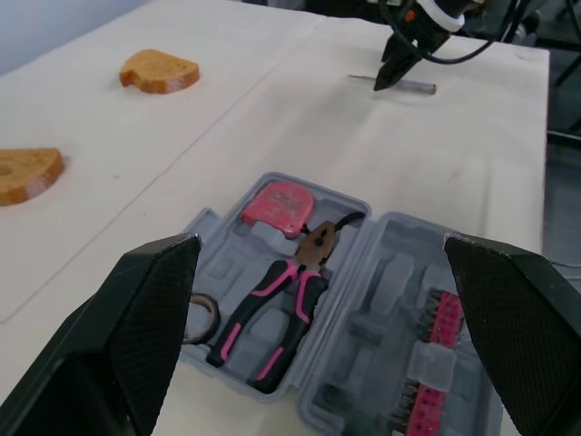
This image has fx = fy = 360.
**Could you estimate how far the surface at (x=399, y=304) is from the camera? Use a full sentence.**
The surface at (x=399, y=304) is at a depth of 11.1 inches.

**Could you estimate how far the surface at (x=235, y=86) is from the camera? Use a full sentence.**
The surface at (x=235, y=86) is at a depth of 21.1 inches.

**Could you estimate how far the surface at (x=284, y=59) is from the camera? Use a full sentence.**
The surface at (x=284, y=59) is at a depth of 23.3 inches.

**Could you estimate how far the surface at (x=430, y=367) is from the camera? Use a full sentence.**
The surface at (x=430, y=367) is at a depth of 9.6 inches.

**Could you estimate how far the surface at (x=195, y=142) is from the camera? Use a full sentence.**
The surface at (x=195, y=142) is at a depth of 17.6 inches.

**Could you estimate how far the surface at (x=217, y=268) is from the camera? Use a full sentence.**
The surface at (x=217, y=268) is at a depth of 12.2 inches.

